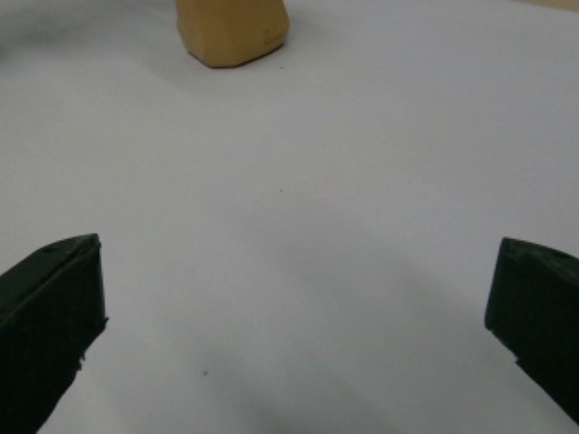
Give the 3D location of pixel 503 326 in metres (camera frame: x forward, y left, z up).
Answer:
(0.083, -0.043, -0.022)

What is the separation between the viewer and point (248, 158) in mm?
218

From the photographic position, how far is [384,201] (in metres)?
0.19

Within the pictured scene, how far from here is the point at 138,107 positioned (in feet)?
0.86

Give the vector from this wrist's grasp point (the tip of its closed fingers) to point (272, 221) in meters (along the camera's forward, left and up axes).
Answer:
(0.074, 0.007, 0.004)

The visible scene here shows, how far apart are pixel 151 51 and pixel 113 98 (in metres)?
0.07

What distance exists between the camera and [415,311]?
0.15 metres

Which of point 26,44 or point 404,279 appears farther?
point 26,44

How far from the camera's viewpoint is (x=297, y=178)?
0.21 m

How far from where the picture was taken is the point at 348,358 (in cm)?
14.2

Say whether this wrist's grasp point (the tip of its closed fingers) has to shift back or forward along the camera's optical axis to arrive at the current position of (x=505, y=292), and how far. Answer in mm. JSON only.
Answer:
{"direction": "back", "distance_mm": 30}

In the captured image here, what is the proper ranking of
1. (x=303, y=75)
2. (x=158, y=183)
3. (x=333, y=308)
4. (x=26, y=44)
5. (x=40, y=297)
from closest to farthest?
(x=40, y=297) < (x=333, y=308) < (x=158, y=183) < (x=303, y=75) < (x=26, y=44)

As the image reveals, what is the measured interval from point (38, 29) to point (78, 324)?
0.41 meters

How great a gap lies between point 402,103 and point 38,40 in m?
0.34

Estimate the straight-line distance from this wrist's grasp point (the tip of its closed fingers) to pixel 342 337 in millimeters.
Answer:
56

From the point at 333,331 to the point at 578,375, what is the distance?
8.8cm

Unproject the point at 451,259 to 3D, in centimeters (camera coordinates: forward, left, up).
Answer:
(16.7, -6.6, -1.7)

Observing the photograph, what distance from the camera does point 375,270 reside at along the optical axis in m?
0.17

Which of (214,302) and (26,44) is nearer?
(214,302)

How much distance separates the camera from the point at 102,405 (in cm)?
13.4

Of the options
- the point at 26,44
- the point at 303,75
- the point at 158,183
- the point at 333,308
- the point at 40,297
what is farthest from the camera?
the point at 26,44

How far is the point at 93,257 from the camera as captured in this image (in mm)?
82

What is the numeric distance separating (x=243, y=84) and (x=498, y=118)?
0.16 meters

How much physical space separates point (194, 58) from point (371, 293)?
0.24 meters

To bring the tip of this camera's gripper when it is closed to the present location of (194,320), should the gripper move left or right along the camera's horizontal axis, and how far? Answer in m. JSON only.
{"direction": "left", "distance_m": 0.037}

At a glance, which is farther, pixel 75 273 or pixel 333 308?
pixel 333 308

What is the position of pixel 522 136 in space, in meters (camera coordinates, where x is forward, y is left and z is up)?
(0.215, -0.120, 0.042)
